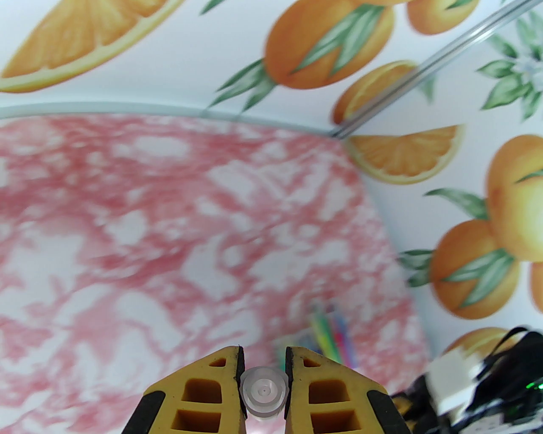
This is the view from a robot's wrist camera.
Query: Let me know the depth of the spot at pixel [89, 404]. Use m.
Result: The camera is 0.181m from the spot at pixel [89, 404].
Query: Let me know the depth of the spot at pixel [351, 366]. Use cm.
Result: I'd estimate 40.8cm.
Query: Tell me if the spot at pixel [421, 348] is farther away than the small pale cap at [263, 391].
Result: Yes
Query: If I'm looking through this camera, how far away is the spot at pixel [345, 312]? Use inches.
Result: The depth is 18.1in.
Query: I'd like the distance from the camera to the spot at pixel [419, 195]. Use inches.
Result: I'd estimate 25.6in.
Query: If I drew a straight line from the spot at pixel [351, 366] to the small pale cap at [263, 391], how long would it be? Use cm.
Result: Estimated: 41.6cm.
